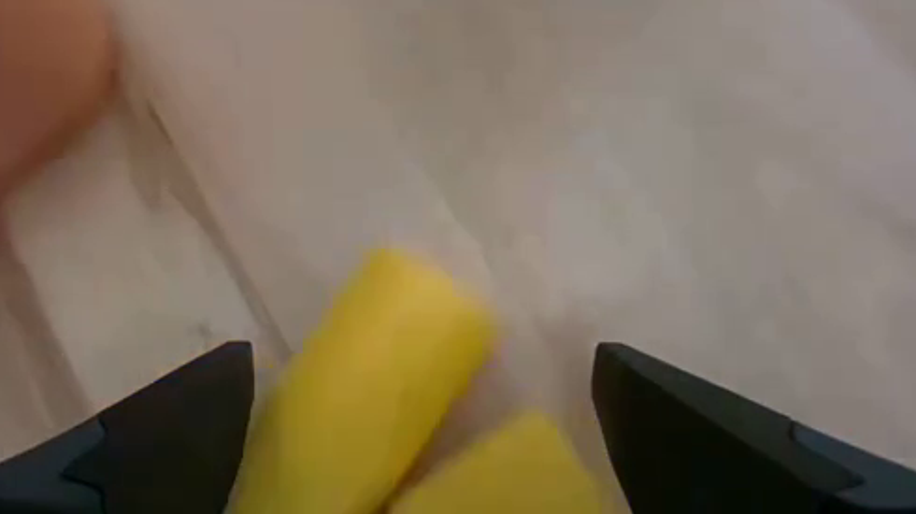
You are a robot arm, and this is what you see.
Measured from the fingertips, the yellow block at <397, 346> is 7 millimeters away.
